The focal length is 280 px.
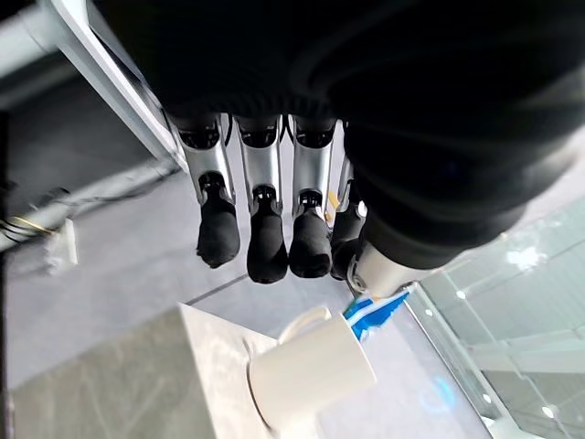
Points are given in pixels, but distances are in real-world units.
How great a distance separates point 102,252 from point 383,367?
0.759 m

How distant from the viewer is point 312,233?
12.9cm

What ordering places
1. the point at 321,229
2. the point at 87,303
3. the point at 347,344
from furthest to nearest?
the point at 87,303 > the point at 347,344 > the point at 321,229

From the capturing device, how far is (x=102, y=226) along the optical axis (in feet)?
2.631

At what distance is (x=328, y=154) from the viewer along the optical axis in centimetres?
13.5

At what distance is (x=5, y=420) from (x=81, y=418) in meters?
0.064

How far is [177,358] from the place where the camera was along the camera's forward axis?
23.0 cm

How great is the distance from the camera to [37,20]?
47.3 cm

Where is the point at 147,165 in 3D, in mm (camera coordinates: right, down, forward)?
(-429, -204, 823)

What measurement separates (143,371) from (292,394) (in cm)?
14.7

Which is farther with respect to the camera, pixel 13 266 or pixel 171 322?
pixel 13 266

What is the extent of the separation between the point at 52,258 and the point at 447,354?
3.294 feet

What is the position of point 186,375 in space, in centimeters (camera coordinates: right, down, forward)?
(-8.7, 10.8, 22.5)

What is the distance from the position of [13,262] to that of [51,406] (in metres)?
0.784

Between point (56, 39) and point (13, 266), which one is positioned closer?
point (56, 39)

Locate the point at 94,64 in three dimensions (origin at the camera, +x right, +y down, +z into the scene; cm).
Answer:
(-39.8, -33.7, 56.3)

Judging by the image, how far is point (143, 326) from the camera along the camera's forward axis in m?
0.246

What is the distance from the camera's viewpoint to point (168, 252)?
76.6 centimetres

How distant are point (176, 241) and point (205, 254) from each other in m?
0.714

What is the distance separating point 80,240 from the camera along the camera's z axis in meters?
0.785

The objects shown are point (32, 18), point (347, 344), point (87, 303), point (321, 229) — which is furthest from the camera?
point (87, 303)

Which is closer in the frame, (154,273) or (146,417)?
(146,417)

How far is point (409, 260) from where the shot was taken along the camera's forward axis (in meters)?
0.083
